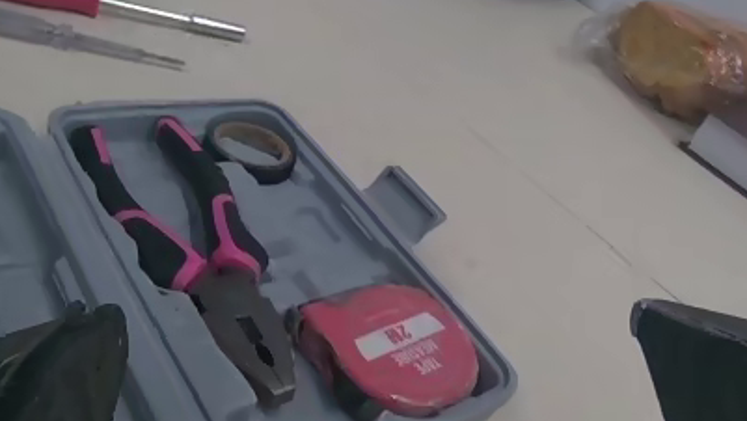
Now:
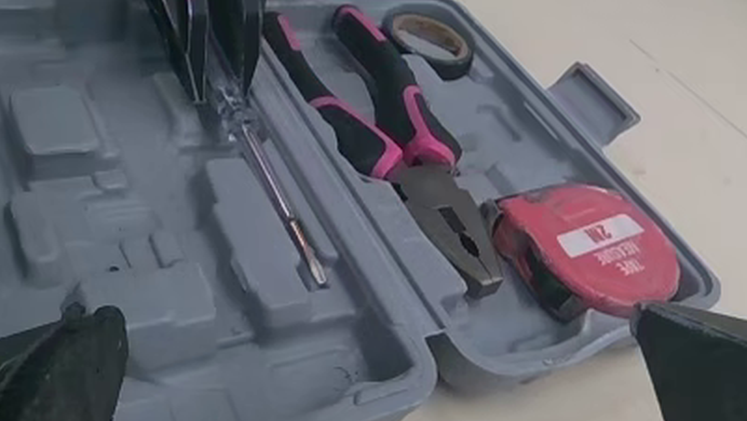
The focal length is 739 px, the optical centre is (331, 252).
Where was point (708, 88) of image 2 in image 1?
[548, 177]
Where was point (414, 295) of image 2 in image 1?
[195, 411]
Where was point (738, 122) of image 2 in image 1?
[574, 209]
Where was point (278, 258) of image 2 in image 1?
hidden
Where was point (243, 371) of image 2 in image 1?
out of view
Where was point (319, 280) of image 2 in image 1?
hidden
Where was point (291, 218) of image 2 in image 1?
hidden
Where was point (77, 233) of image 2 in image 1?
out of view
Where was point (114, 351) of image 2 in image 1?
on the gripper
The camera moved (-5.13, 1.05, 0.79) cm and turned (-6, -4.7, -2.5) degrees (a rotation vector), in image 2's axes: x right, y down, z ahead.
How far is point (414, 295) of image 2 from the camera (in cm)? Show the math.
Match in image 1: (195, 411)
Lens distortion: small
With the camera's turn undone = (195, 411) rotated by (6, 4.7, 2.5) degrees = (254, 326)
Parallax in x = 254 - 414 = -160 px
Pixels from centre = 254 - 331 = -77 px
Depth = (focal length * move right - pixels from centre * move ahead) / parallax = (739 * (-5.13) - (-77) * 0.79) / (-160) = (-3791.07 - (-60.83)) / (-160) = -3730.24 / (-160) = 23.3 cm
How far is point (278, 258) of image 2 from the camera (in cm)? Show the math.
Match in image 1: hidden, so can't triangulate
Depth by eye ≈ 23.1 cm
